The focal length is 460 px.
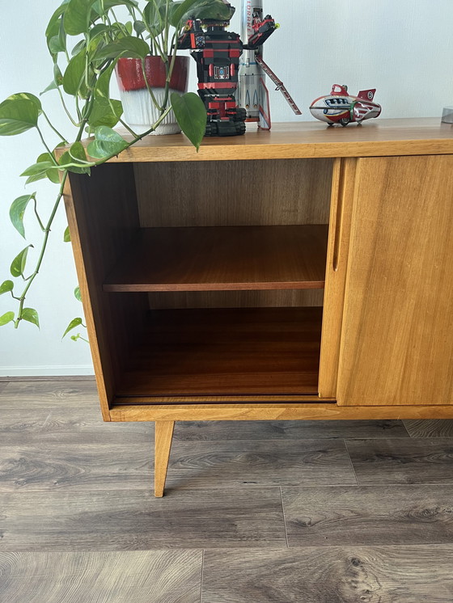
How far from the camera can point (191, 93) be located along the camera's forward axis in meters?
0.64

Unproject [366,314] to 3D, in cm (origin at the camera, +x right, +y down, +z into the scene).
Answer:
(24, 2, 79)

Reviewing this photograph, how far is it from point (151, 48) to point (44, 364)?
3.32 feet

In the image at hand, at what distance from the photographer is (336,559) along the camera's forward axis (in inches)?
33.7

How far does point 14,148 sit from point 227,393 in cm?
85

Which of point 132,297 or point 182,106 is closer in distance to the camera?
point 182,106

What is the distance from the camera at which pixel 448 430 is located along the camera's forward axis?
3.87ft

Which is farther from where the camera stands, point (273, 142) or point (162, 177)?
point (162, 177)

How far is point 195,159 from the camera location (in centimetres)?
70

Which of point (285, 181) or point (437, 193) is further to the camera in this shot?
point (285, 181)

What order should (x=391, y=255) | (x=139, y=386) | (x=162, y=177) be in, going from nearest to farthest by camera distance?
(x=391, y=255) → (x=139, y=386) → (x=162, y=177)

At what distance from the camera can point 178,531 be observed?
3.02 feet

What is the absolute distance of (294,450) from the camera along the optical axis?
1.12 m

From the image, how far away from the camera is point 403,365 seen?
834 mm

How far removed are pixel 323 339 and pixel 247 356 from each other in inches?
8.9

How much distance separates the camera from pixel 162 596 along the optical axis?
0.81 metres

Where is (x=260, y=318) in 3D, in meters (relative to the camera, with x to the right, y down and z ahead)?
(0.09, 0.04, 1.17)

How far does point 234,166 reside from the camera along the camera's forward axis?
3.55ft

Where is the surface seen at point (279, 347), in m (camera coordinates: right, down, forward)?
(0.12, 0.10, 1.04)

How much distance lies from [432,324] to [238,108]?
1.69 ft

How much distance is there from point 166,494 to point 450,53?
120cm

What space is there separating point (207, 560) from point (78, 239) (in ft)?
2.09

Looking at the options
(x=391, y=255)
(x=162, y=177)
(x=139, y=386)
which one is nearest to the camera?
(x=391, y=255)
